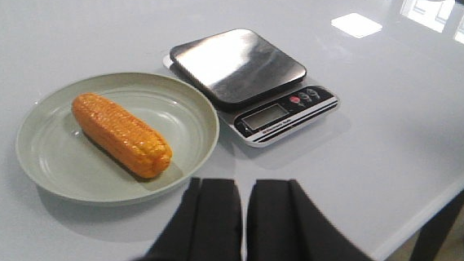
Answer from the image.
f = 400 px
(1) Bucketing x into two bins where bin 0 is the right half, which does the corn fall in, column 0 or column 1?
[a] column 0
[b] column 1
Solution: b
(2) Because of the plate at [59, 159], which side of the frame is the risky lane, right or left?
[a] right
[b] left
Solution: b
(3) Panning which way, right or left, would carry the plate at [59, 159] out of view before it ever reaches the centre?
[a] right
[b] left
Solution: a
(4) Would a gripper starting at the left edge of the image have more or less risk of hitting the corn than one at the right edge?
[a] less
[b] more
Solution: b
